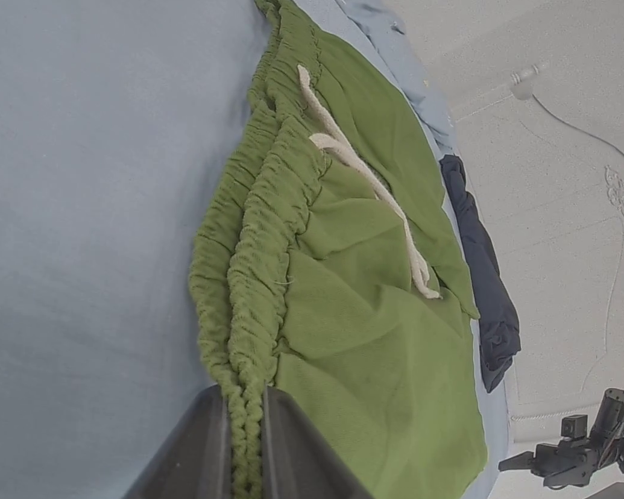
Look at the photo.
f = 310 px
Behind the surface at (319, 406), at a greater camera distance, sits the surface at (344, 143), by 6.3 centimetres.
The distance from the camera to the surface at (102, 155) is 8.5 centimetres.
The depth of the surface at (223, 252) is 10.7 centimetres.
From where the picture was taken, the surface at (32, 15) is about 6.7 centimetres away.
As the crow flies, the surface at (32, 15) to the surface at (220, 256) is 11.9 centimetres.
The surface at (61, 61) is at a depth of 7.6 centimetres.
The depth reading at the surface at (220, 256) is 10.6 centimetres.
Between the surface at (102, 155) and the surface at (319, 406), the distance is 11.5 centimetres.
